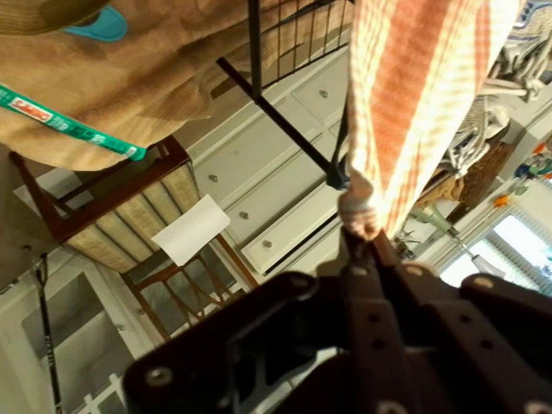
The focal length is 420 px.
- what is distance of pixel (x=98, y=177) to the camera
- 1.7m
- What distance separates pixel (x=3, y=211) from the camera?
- 1.6m
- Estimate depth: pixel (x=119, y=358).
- 1.9m
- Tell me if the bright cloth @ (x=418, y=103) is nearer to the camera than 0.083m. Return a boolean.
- false
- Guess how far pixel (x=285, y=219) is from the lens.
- 1.8m
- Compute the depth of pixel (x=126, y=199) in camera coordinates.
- 1.4m
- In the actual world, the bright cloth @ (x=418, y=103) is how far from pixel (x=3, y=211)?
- 1.9m
